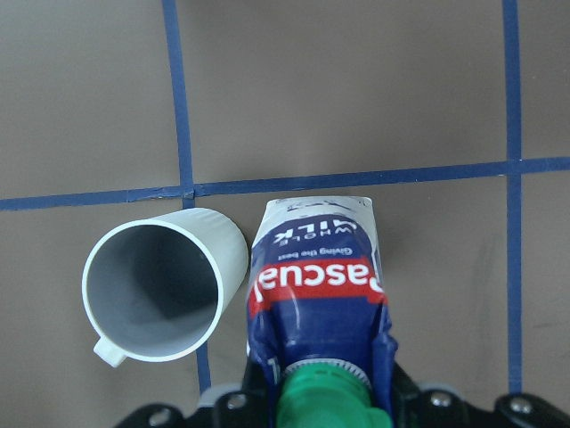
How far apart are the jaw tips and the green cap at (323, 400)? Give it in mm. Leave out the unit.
42
